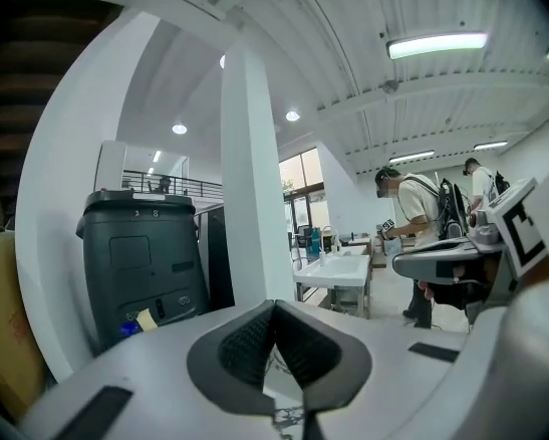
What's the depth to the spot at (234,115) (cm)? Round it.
73 centimetres
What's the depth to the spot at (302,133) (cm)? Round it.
519 centimetres
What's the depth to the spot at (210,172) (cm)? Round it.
610 centimetres
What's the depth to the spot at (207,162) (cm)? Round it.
590 centimetres
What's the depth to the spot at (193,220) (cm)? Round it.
75 centimetres
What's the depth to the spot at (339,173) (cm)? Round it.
498 centimetres
